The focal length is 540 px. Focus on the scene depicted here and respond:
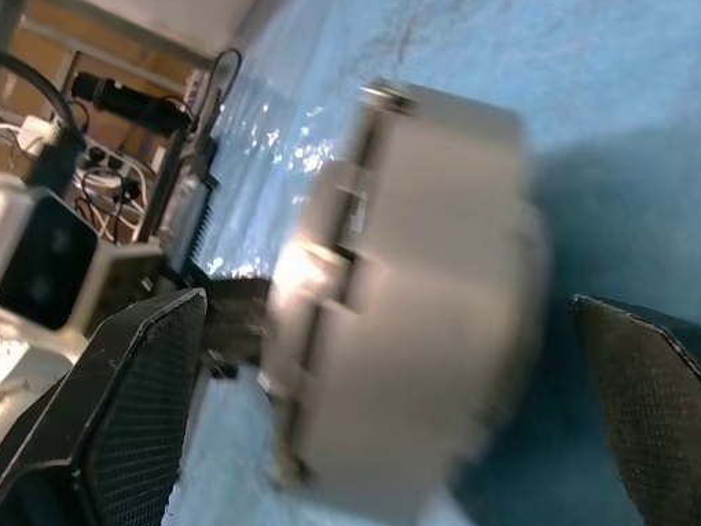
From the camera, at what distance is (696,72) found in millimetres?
112

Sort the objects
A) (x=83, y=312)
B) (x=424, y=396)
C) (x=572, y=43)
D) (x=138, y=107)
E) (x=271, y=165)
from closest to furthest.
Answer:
(x=424, y=396) < (x=572, y=43) < (x=83, y=312) < (x=271, y=165) < (x=138, y=107)

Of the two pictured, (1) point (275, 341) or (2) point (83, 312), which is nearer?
(1) point (275, 341)

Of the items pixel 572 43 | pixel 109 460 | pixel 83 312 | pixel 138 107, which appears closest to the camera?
pixel 109 460

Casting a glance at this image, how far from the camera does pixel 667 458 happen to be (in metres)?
0.07

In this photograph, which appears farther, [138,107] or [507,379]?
[138,107]

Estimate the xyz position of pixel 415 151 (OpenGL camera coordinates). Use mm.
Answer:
(11, 19, -95)

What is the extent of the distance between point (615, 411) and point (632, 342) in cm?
1.2

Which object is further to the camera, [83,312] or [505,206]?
[83,312]

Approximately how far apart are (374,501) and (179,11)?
1047 millimetres

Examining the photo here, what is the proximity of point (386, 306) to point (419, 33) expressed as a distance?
198 millimetres

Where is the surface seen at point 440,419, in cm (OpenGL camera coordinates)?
(1.4, -2.4, -8.4)

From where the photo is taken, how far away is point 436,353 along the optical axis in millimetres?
83

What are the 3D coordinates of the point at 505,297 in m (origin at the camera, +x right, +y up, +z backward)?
(0.024, -0.005, -0.085)

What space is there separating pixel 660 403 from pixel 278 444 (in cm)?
5.9

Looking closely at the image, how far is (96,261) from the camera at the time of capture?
198 mm

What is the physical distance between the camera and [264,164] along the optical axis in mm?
440

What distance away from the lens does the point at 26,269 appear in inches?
6.59

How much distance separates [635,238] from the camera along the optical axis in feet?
0.37

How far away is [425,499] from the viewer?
0.302 ft

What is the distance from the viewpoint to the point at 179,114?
2.764 ft

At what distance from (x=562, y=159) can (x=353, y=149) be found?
6.4 cm

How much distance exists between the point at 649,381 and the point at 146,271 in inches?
6.87
